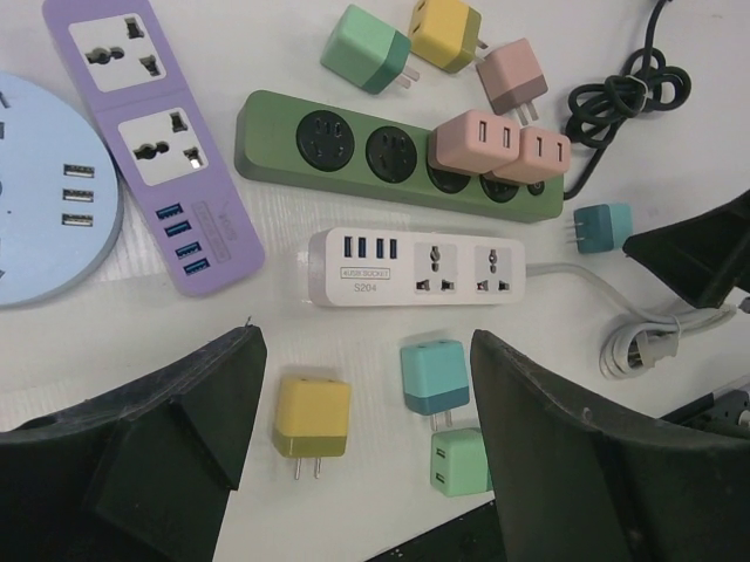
Question: In which direction, rightward or leftward from the camera, would a sideways sweep of the pink plug seen at column 477, row 141 bring it into contact with the green power strip?
(a) rightward
(b) leftward
Answer: (b) leftward

Question: Does nudging the green power strip on its right side, as the camera sees it, move it farther or closer, relative to the pink plug seen at column 477, row 141?
(a) closer
(b) farther
Answer: (b) farther

Question: Is this statement false or true: the round blue socket hub is not to the left of the teal plug seen at column 366, row 52?
(a) false
(b) true
Answer: (a) false

Question: Along the camera's left-right direction, which way would the teal plug seen at column 366, row 52 have to move to get closer to the round blue socket hub: right or left?
(a) left
(b) right
Answer: (a) left

